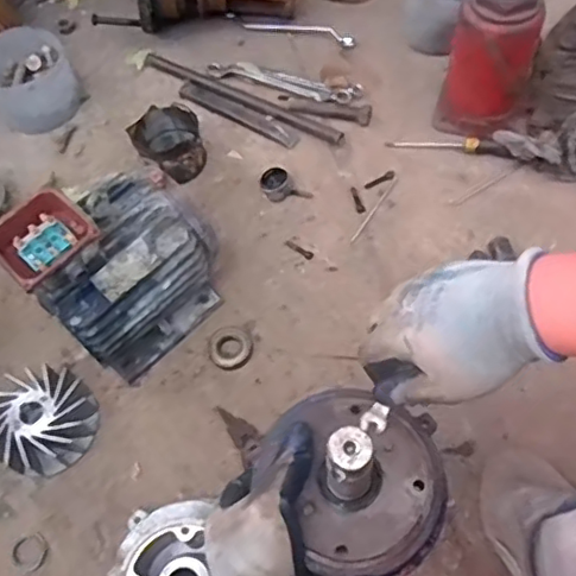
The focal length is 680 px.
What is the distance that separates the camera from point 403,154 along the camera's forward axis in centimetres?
107.2

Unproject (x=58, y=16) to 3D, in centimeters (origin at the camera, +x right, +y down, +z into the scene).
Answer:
(-43.4, -51.5, 131.9)

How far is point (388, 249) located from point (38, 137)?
62.6cm

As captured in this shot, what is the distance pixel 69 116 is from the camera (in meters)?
1.173

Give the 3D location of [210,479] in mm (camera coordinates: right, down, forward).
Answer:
(-98, 243, 864)

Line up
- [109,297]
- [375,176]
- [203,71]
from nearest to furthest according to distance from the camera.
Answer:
1. [109,297]
2. [375,176]
3. [203,71]

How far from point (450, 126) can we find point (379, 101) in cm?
12.8

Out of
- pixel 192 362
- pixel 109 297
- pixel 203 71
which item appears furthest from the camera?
pixel 203 71

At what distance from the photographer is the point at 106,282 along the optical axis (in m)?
0.823

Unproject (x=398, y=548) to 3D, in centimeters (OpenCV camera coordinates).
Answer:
(8.4, 19.7, 51.0)

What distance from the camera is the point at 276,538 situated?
0.482m

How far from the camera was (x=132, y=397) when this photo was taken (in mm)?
926

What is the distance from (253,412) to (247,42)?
0.686 meters

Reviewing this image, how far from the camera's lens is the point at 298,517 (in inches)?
20.37

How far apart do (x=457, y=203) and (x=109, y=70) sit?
2.187 feet

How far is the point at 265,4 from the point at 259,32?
4.8 centimetres

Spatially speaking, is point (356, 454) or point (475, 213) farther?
point (475, 213)

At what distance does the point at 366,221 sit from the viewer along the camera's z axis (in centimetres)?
102.8

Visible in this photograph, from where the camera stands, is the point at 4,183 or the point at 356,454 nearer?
the point at 356,454

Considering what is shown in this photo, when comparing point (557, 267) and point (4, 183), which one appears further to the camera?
point (4, 183)

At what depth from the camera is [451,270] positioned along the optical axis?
48.0cm

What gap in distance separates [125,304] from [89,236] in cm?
10.3

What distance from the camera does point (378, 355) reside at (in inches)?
19.63
